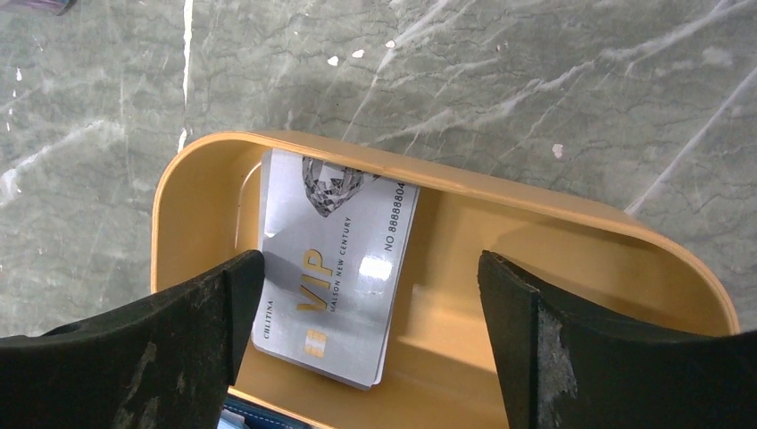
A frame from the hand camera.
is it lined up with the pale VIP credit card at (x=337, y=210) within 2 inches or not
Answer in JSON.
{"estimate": true}
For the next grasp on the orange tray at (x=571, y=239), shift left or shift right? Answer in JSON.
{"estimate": "right"}
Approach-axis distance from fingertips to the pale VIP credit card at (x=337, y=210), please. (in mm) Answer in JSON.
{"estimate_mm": 7}
